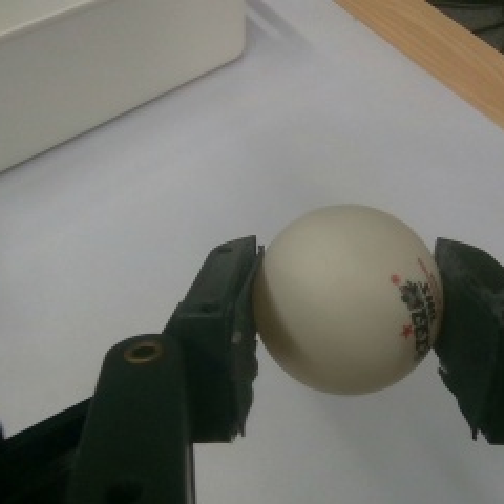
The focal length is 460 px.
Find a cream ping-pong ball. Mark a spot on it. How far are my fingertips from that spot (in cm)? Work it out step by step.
Where the fingertips would meet: pixel (335, 278), depth ≈ 11.2 cm
Cream ping-pong ball: pixel (347, 286), depth ≈ 7.9 cm
Forward = object depth - fingertip depth = 7.9 - 11.2 = -3.3 cm
Right of the fingertips ≈ -0.1 cm
Down from the fingertips ≈ 0.0 cm
Total distance = √(forward² + right² + down²) = √((-3.3)² + (-0.1)² + 0.0²) = 3.3 cm
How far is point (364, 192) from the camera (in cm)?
32.4
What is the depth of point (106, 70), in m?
0.31
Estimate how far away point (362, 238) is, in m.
0.08
